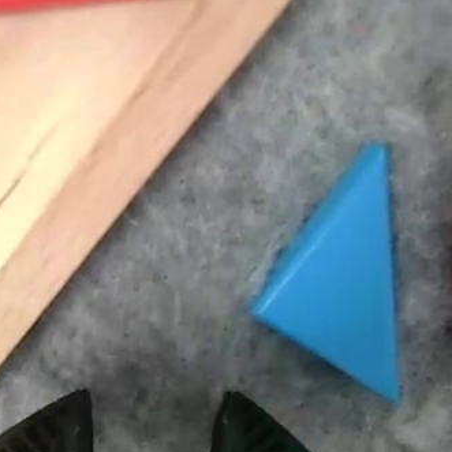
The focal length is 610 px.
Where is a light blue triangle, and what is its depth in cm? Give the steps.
Pixel: (325, 295)
Opposite edges: (268, 278), (392, 272)
Apparent size = √((392 - 268)² + (278 - 272)²) = 124 px
Physical size ≈ 2.1 cm
Distance = focal length × physical size / apparent size = 610 × 2.1 / 124 = 10.3 cm
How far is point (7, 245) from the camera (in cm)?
10.7
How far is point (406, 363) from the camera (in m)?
0.12
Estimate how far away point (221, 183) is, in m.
0.11
